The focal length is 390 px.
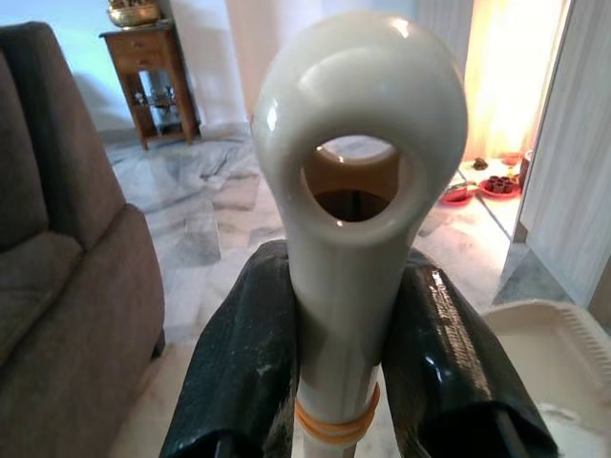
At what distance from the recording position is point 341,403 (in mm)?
93

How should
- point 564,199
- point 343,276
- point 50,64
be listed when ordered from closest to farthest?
point 343,276
point 50,64
point 564,199

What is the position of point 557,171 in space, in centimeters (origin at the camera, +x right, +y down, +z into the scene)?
(65.5, -14.3, 102.2)

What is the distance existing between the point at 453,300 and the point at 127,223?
876mm

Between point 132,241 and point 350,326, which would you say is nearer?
point 350,326

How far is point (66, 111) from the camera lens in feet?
2.614

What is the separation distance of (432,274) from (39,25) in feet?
3.242

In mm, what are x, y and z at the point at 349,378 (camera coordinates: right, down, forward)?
(9, 34, 86)

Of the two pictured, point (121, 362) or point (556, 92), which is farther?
point (556, 92)

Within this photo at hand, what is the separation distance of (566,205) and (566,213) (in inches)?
0.77

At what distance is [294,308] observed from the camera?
0.072m

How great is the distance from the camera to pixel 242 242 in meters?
1.440

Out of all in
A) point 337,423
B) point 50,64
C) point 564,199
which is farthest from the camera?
point 564,199

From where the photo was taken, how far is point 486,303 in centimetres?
107.2

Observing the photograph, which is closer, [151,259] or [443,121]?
[443,121]

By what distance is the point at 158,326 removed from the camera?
954mm

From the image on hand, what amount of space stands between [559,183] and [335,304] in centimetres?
115.8

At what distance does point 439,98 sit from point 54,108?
0.912 m

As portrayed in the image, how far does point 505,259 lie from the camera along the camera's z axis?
121.8cm

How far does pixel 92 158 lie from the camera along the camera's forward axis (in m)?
0.817

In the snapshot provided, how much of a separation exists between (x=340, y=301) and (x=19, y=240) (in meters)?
0.848

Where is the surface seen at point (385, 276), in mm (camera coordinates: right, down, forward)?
(13, 9, 66)

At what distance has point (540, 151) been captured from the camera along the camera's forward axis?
1.093 meters
